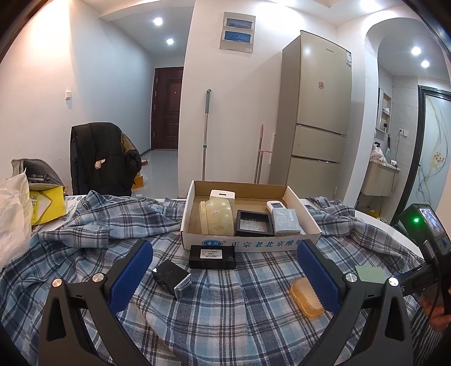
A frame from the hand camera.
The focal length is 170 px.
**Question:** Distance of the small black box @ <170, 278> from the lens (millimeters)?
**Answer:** Close to 177mm.

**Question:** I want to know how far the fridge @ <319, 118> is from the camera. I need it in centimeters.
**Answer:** Looks like 110.4cm.

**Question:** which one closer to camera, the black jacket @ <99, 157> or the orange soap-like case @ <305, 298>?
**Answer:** That would be the orange soap-like case.

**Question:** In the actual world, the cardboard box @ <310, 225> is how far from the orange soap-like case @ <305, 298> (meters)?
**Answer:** Somewhere around 0.163m.

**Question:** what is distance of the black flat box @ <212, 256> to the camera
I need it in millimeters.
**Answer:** Depth: 234mm.

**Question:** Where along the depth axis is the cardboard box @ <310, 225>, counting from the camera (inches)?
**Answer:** The cardboard box @ <310, 225> sits about 11.9in away.

